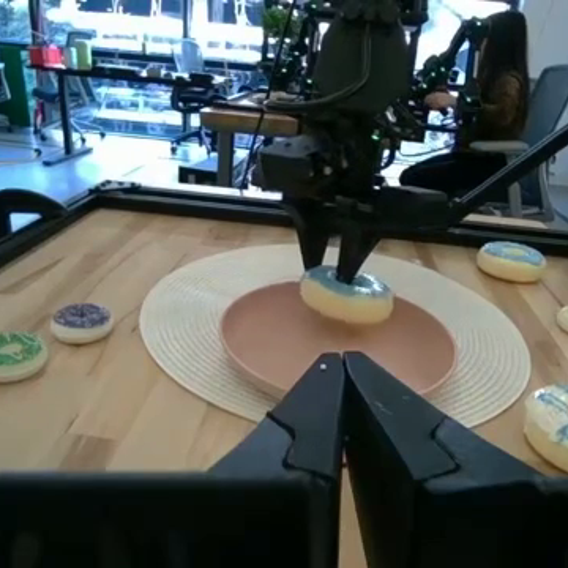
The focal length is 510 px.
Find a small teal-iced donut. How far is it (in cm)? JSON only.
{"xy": [355, 302], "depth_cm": 42.7}
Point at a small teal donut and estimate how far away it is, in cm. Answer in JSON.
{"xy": [504, 250], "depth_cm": 67.1}
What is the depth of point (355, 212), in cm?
40.4
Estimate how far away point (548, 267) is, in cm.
70.1
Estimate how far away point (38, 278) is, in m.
0.528
